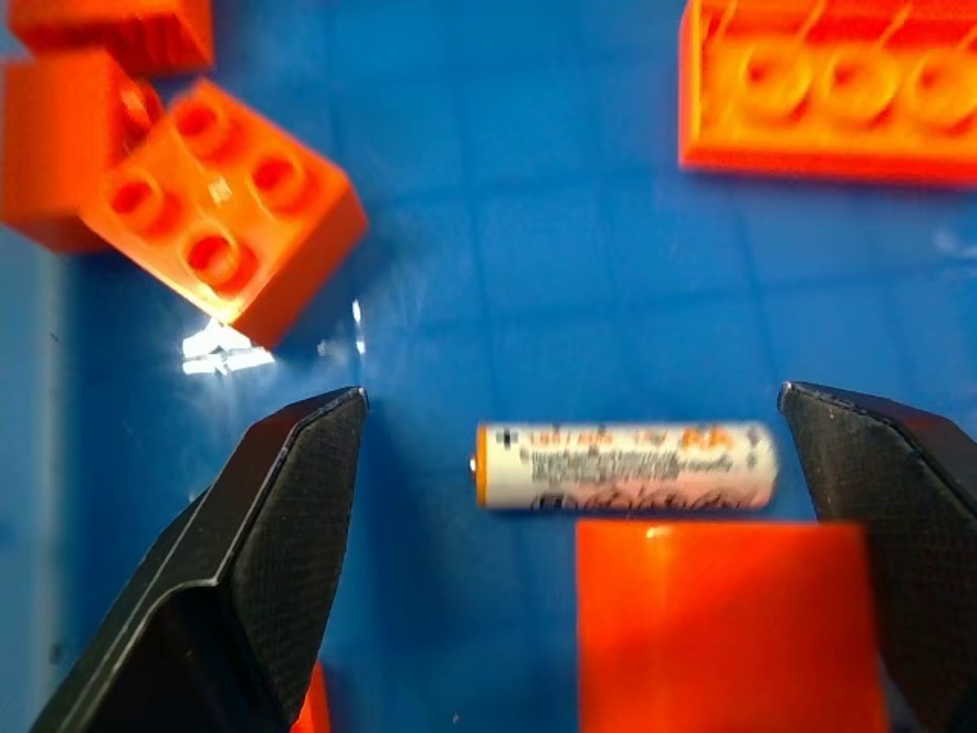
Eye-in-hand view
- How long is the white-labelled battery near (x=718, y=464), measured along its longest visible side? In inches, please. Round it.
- 2 inches.
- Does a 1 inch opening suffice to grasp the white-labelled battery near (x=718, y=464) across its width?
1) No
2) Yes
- 2
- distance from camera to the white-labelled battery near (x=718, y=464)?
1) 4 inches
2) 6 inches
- 1
